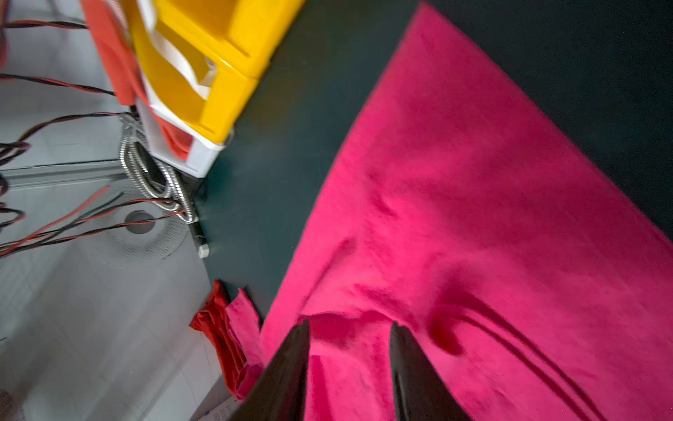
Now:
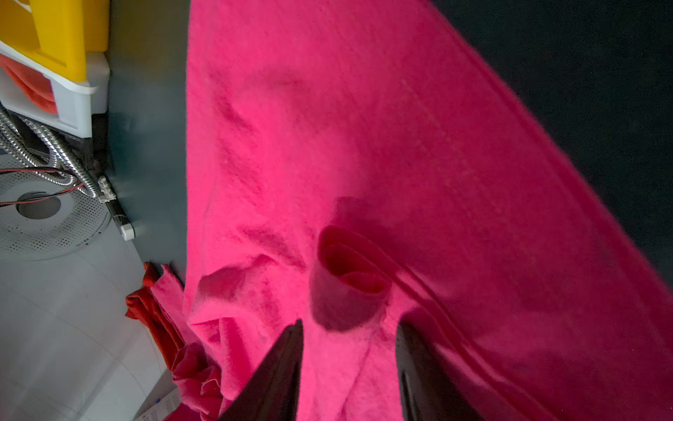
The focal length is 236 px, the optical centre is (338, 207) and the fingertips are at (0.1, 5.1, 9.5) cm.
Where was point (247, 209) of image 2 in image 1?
[374, 275]
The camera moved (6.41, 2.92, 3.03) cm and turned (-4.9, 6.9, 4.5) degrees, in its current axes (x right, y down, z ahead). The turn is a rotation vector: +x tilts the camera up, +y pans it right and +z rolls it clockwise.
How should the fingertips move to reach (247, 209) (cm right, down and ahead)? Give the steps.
Match in image 1: (374, 275)
Lens distortion: small
With the camera's turn undone = (374, 275) rotated by (4.9, -6.9, -4.5) degrees = (349, 251)
Disparity in x = 349 - 247 = 102 px
Pixels from centre = 349 - 338 = 11 px
Depth = (focal length × move right - pixels from centre × move ahead) / disparity = (236 × 6.41 - 11 × 3.03) / 102 = (1512.76 - 33.33) / 102 = 1479.43 / 102 = 14.5 cm
Right of the camera = (x - centre x) × depth / focal length = (247 - 338) × 14.5 / 236 = -5.6 cm
Down from the camera = (y - centre y) × depth / focal length = (209 - 207) × 14.5 / 236 = 0.1 cm
Offset = (right, down, depth) - fingertips = (-5.6, 0.1, 14.5) - (0.1, 5.1, 9.5) = (-5.7, -5.0, 5.0) cm
Would closing now pinch that exact spot? no
